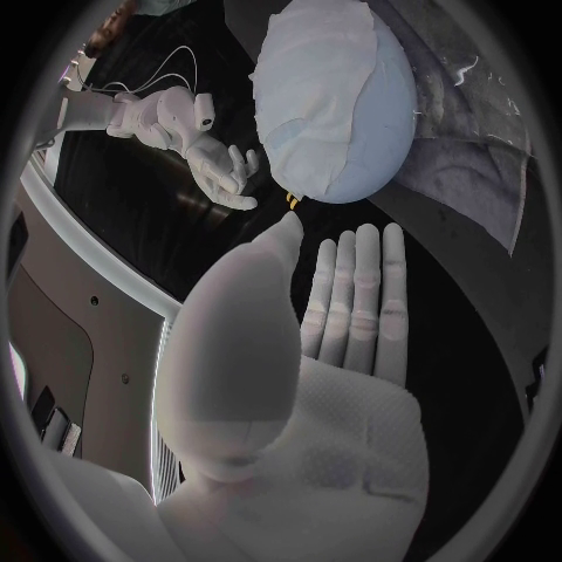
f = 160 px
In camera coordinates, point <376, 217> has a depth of 29.0 cm.
